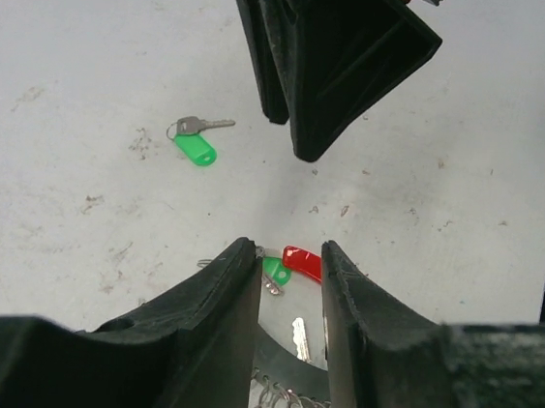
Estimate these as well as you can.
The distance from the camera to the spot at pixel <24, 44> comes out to 48.1 centimetres.
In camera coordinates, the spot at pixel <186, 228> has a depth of 33.9 centimetres.
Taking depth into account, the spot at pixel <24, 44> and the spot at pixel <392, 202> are 43.8 centimetres apart.
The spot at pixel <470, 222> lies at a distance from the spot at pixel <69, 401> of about 33.1 centimetres.
